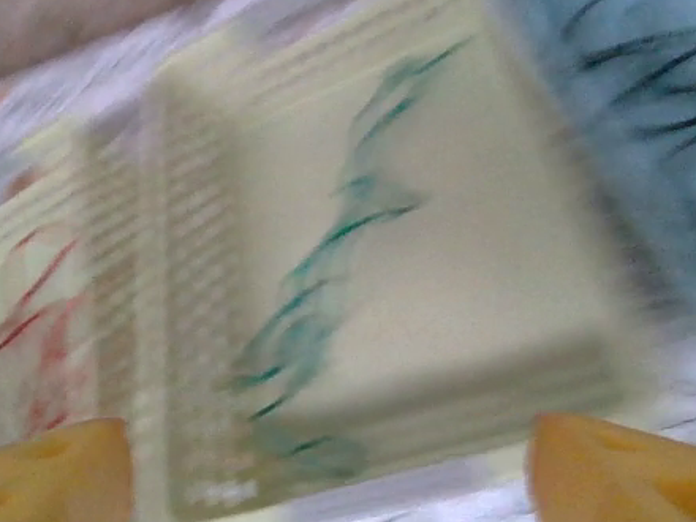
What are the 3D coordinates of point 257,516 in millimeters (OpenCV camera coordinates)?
(-36, 99, 246)

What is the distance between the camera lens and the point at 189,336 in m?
0.33

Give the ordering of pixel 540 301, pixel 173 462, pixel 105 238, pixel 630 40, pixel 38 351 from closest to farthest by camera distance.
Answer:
pixel 173 462
pixel 540 301
pixel 630 40
pixel 105 238
pixel 38 351

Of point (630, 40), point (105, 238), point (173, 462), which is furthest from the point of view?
point (105, 238)

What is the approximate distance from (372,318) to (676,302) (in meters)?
0.15

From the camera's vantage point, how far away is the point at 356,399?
334 mm

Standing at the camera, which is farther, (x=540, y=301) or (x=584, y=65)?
(x=584, y=65)

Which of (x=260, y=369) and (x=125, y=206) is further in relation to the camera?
(x=125, y=206)

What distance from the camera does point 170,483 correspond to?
0.904ft

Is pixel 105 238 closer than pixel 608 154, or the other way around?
pixel 608 154

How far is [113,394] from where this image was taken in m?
0.33

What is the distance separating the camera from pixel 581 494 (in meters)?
0.08

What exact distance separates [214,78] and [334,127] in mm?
87

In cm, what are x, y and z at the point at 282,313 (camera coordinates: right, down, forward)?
(-4.0, 3.1, 37.5)

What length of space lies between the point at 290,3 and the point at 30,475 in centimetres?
35.2

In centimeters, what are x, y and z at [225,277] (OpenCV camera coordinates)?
(-7.5, 1.0, 37.8)

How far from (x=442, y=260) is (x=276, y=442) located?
0.14 meters

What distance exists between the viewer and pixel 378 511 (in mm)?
230

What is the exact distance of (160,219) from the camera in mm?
341

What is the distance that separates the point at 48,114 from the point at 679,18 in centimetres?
53.7

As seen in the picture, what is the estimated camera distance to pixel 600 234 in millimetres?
313

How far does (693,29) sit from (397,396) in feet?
0.83

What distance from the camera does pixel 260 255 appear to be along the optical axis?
1.309 feet
